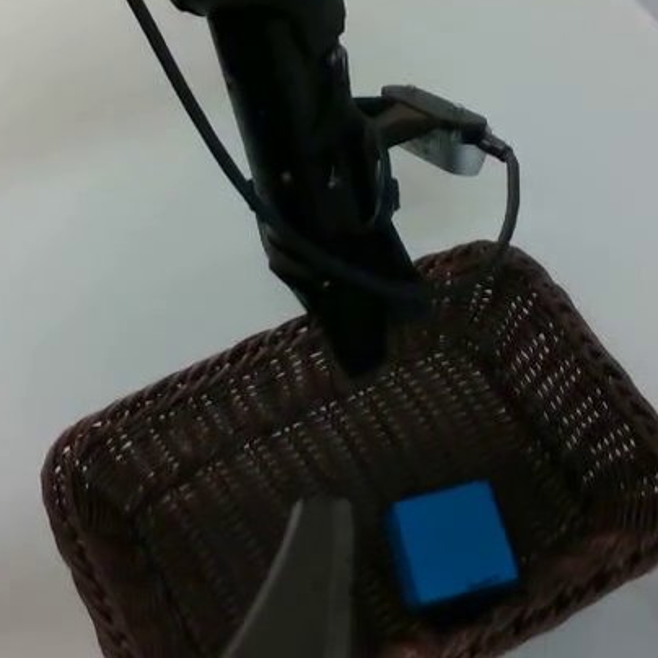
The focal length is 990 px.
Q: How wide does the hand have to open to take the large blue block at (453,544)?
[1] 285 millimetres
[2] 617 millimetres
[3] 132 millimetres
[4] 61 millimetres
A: 4
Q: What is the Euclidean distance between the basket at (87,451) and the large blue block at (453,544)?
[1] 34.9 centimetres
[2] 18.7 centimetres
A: 2
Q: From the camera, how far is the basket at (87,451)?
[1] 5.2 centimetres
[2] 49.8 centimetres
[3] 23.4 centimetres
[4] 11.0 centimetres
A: 2
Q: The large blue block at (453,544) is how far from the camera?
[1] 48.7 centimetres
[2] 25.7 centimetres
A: 1
